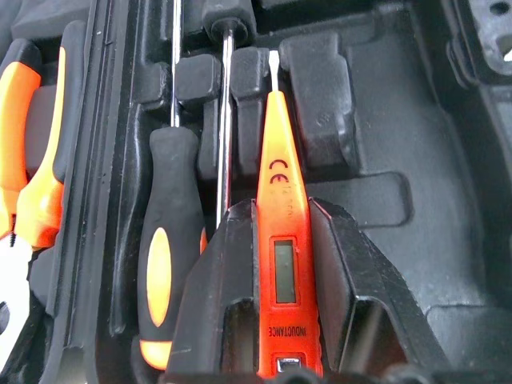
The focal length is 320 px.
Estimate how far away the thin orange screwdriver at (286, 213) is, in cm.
9.1
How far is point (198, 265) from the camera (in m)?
0.071
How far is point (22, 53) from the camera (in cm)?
14.9
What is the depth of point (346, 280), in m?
0.063
